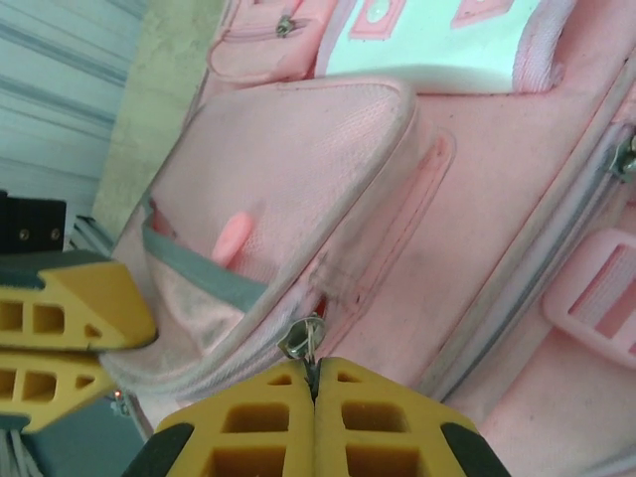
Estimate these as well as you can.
Query: The point at (170, 388) and the point at (14, 165): distance? Report lengths in millimetres. Just the number.
Result: 656
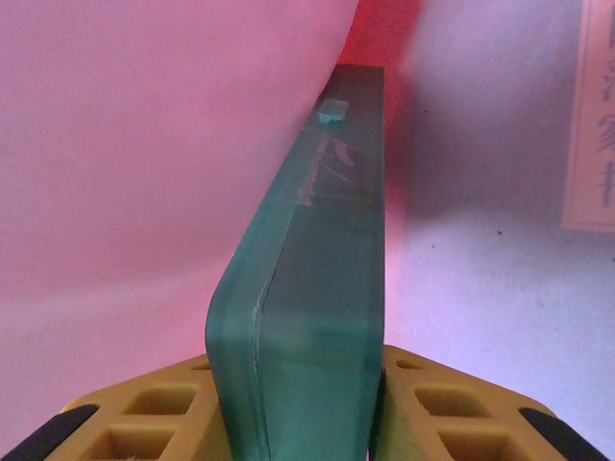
Query: The teal book located at (317, 288) and the point at (303, 369): distance? Report lengths in millimetres. Just the number.
Result: 13
